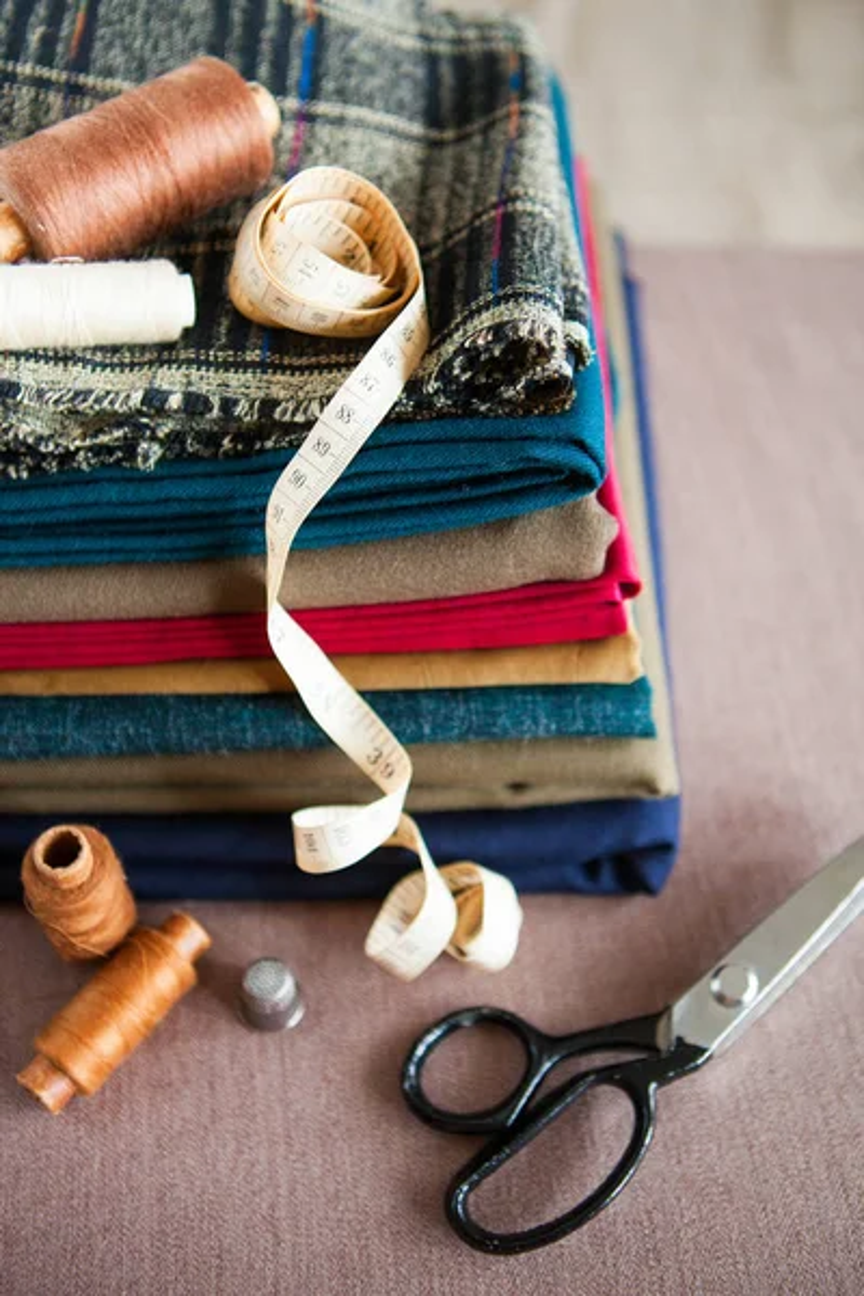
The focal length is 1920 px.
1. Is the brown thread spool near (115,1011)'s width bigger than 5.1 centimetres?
no
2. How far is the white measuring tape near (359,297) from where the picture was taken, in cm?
53.8 centimetres
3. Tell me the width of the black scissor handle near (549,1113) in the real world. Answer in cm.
3.4 centimetres
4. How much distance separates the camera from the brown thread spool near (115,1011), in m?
0.547 metres
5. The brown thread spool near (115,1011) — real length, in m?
0.068 metres
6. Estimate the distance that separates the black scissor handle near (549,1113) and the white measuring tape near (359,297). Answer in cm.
23.4 centimetres
